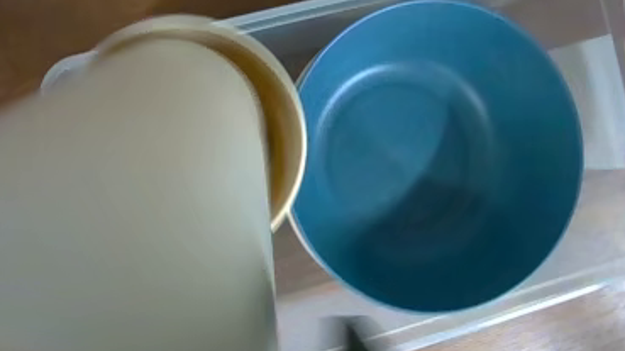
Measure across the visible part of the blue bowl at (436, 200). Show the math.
Actual size ≈ 16.7 cm
Edge pixels: (429, 310), (449, 2)
Apparent size = sqrt((449 - 429)^2 + (310 - 2)^2) = 309 px
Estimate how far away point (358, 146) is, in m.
0.36
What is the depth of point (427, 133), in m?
0.36
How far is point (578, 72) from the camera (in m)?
0.34
